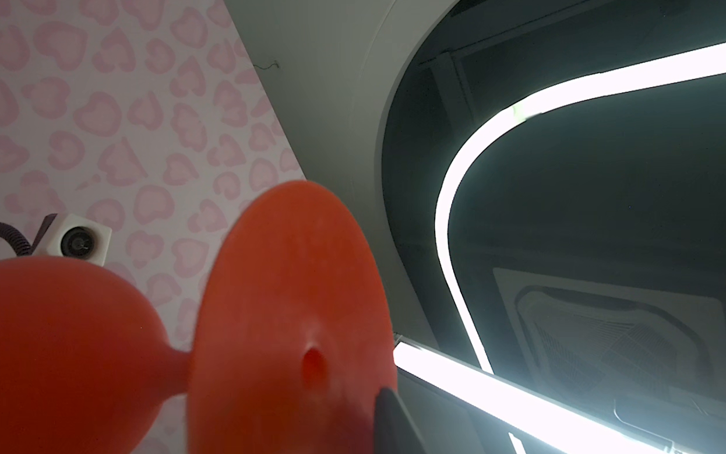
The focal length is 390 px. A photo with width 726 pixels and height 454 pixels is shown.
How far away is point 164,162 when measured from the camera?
2.256 ft

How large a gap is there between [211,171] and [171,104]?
0.461 ft

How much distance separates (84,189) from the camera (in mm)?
609

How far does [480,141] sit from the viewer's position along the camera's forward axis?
1883 millimetres

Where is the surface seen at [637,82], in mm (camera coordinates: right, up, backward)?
(895, 453, -1356)

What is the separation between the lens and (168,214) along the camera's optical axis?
702mm

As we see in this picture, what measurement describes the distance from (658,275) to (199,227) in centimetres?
197.9

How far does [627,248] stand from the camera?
194.9cm

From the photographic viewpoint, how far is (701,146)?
63.21 inches

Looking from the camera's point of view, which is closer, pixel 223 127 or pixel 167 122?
pixel 167 122

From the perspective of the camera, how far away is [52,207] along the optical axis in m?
0.58

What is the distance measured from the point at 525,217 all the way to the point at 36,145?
2185mm

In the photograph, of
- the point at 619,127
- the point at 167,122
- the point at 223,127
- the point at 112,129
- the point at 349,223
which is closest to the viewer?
the point at 349,223

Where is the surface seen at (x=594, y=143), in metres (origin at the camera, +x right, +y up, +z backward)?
(1.023, 0.363, -1.847)

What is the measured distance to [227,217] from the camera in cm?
77.9

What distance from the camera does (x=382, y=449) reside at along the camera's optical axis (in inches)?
3.38

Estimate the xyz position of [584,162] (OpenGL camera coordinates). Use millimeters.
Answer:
(1014, 290, -1919)

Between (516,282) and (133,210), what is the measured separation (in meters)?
2.16

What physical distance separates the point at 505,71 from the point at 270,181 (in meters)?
1.76

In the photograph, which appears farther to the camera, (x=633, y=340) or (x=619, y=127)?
(x=633, y=340)

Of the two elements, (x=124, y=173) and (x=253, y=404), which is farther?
(x=124, y=173)

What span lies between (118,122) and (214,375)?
72.2cm

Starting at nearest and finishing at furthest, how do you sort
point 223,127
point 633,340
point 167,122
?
point 167,122 < point 223,127 < point 633,340
